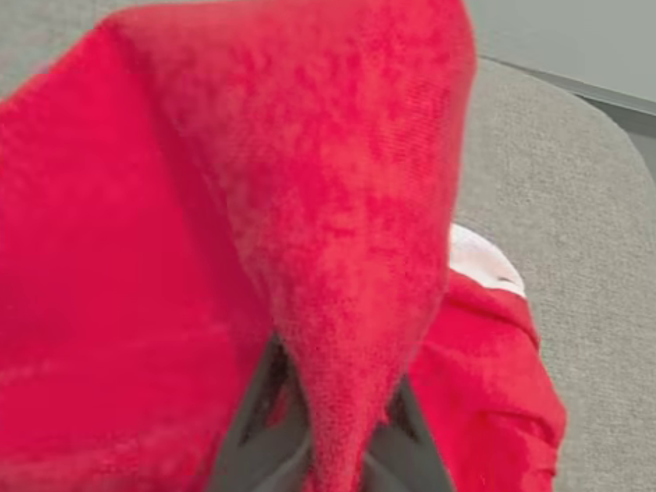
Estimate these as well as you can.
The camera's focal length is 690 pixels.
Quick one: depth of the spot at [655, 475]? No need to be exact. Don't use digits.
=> Twenty-eight centimetres
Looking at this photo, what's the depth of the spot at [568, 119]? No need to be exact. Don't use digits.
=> Thirty-four centimetres
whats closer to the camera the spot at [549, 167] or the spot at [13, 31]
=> The spot at [13, 31]
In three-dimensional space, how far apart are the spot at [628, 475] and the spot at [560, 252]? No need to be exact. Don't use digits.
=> Nine centimetres
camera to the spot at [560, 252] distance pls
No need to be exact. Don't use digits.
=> Thirty-one centimetres
